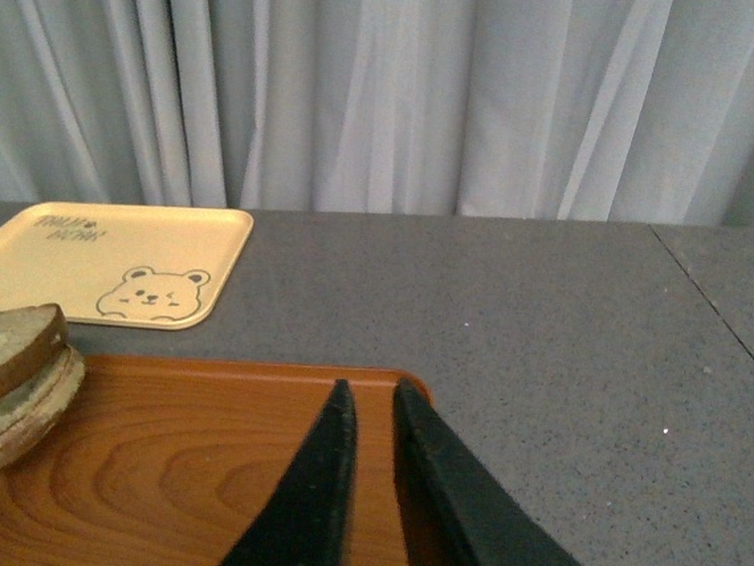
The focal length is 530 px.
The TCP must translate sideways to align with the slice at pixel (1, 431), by 20.5 cm to the left.
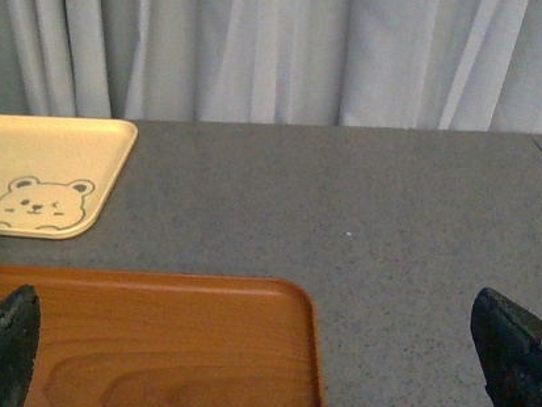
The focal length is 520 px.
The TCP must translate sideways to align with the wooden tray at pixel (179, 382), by 3.2 cm to the left.
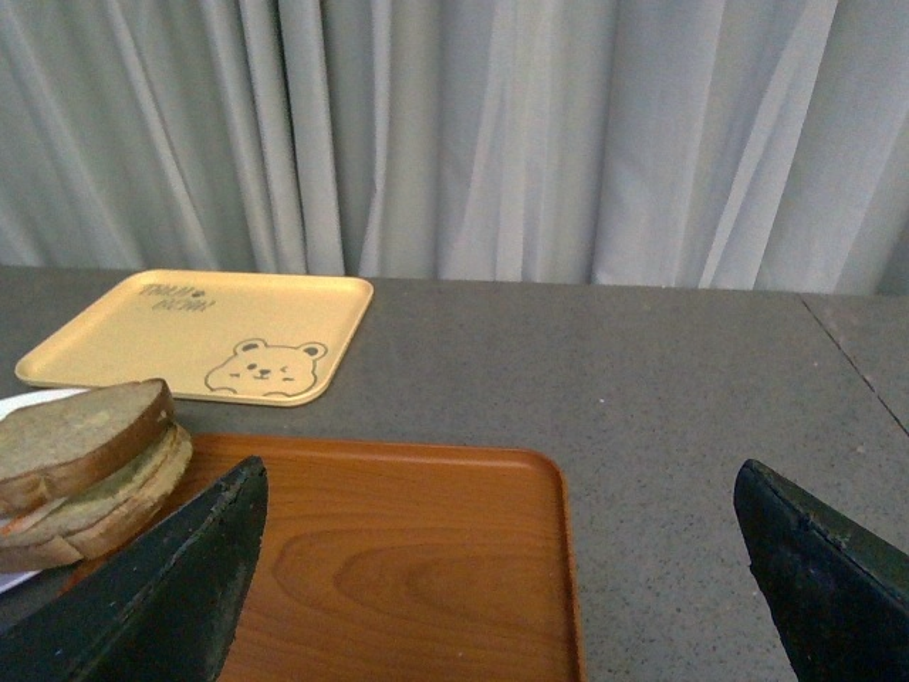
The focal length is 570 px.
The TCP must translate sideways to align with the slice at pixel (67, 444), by 23.3 cm to the left.
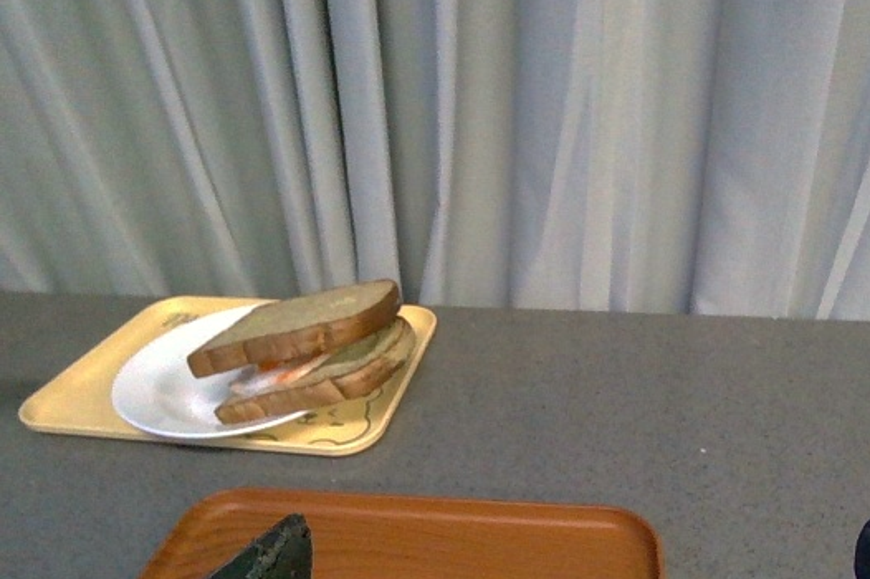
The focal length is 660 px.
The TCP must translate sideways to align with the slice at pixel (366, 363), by 12.6 cm to the left.
